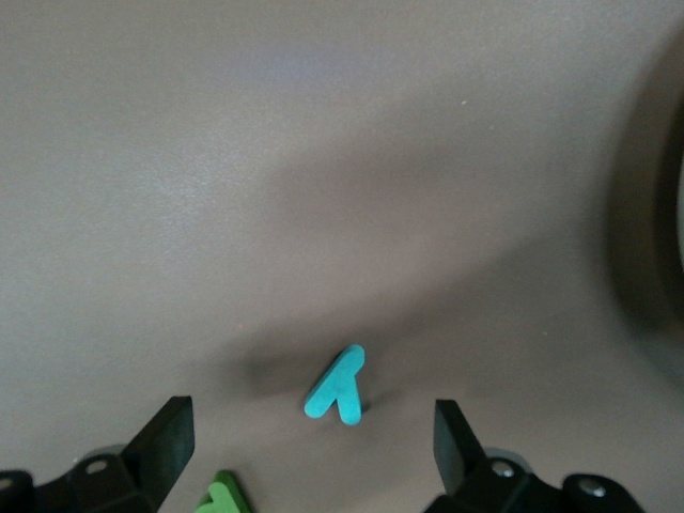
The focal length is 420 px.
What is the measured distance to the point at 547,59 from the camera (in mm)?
150

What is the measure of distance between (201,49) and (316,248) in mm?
85

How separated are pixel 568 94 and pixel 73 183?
19.2 cm

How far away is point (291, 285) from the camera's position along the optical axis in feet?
0.551

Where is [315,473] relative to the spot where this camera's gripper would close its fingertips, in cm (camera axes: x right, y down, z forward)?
(-0.2, 3.7, 2.1)

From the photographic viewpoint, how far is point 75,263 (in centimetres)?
16.7

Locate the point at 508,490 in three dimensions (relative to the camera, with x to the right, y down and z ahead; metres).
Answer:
(0.039, 0.055, 0.097)

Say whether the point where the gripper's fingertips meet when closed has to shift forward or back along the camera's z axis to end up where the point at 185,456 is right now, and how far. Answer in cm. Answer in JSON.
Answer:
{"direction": "back", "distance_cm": 2.1}

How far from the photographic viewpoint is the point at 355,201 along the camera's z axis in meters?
0.161

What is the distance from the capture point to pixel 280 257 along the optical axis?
16.6 centimetres

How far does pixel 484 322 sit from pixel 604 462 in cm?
8.7

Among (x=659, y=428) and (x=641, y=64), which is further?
(x=659, y=428)

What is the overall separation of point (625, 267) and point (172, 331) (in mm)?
186

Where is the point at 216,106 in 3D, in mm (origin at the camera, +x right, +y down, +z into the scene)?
(-48, -57, 155)

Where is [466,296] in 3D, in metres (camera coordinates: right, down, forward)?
(0.049, 0.016, 0.168)

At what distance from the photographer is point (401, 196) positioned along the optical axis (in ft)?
0.526

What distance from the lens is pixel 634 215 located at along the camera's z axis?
0.524 ft

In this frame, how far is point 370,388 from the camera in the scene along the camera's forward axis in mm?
176

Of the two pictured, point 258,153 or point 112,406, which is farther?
point 112,406

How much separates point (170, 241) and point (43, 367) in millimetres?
82

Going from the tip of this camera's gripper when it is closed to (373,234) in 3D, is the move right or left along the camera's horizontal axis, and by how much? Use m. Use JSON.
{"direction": "right", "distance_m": 0.022}

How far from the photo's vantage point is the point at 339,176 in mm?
159

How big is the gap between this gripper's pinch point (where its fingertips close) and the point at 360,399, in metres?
0.022

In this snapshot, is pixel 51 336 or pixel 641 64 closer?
pixel 641 64
